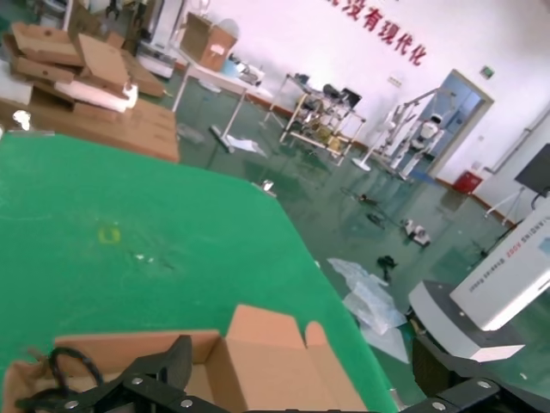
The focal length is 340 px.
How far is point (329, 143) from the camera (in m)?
4.592
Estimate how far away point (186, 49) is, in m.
2.591
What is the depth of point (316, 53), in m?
4.722
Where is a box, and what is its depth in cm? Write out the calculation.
Position in the image: (204, 42)
Edges: (185, 32), (227, 55)
Size in pixels = sqrt((227 - 185)^2 + (55 - 32)^2) = 48 px
Actual size: about 37.7 cm
Depth = focal length * actual size / size in pixels = 340 * 37.7 / 48 = 267.0 cm
